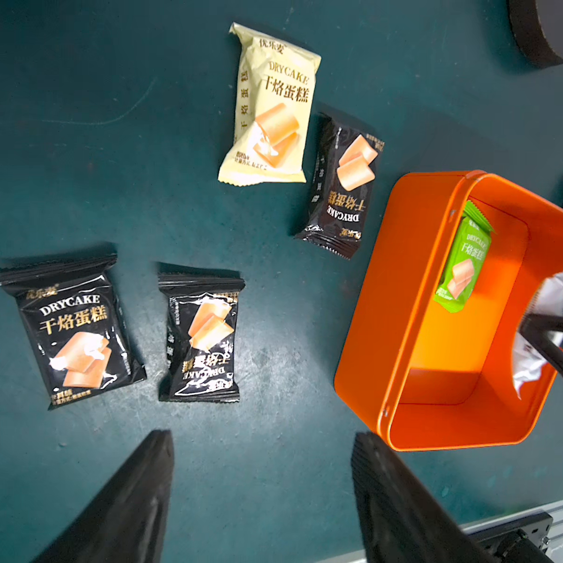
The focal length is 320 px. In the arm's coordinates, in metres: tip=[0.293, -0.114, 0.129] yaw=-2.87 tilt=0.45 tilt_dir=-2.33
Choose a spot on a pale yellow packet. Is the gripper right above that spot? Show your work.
Pale yellow packet: at (277, 67)
Spot straight below the gripper: (199, 324)
Offset right in the picture ≈ 0.048 m
Offset up in the picture ≈ 0.132 m
Picture right, in the arm's axes = (cos(yaw), sin(yaw)) = (cos(-2.87), sin(-2.87)) = (-0.963, -0.268)
Picture up, in the arm's axes = (-sin(yaw), cos(yaw)) = (0.268, -0.963)
Move = offset right × picture right + offset up × picture up = 0.048 × (-0.963, -0.268) + 0.132 × (0.268, -0.963) = (-0.011, -0.140) m
Target = tip + move = (0.293, -0.114) + (-0.011, -0.140) = (0.282, -0.254) m
Distance to move = √((-0.011)² + (-0.140)²) = 0.140 m
Lined up (within 0.02 m)? 0.140 ≥ 0.02, so no
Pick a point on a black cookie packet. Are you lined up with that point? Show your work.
Black cookie packet: at (349, 151)
Spot straight below the gripper: (199, 324)
Offset right in the picture ≈ 0.100 m
Offset up in the picture ≈ 0.094 m
Picture right, in the arm's axes = (cos(yaw), sin(yaw)) = (cos(-2.87), sin(-2.87)) = (-0.963, -0.268)
Picture up, in the arm's axes = (-sin(yaw), cos(yaw)) = (0.268, -0.963)
Move = offset right × picture right + offset up × picture up = 0.100 × (-0.963, -0.268) + 0.094 × (0.268, -0.963) = (-0.071, -0.117) m
Target = tip + move = (0.293, -0.114) + (-0.071, -0.117) = (0.222, -0.231) m
Distance to move = √((-0.071)² + (-0.117)²) = 0.137 m
Lined up (within 0.02 m)? 0.137 ≥ 0.02, so no
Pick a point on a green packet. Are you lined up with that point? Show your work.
Green packet: at (471, 245)
Spot straight below the gripper: (199, 324)
Offset right in the picture ≈ 0.221 m
Offset up in the picture ≈ 0.031 m
Picture right, in the arm's axes = (cos(yaw), sin(yaw)) = (cos(-2.87), sin(-2.87)) = (-0.963, -0.268)
Picture up, in the arm's axes = (-sin(yaw), cos(yaw)) = (0.268, -0.963)
Move = offset right × picture right + offset up × picture up = 0.221 × (-0.963, -0.268) + 0.031 × (0.268, -0.963) = (-0.205, -0.089) m
Target = tip + move = (0.293, -0.114) + (-0.205, -0.089) = (0.088, -0.203) m
Distance to move = √((-0.205)² + (-0.089)²) = 0.223 m
Lined up (within 0.02 m)? 0.223 ≥ 0.02, so no
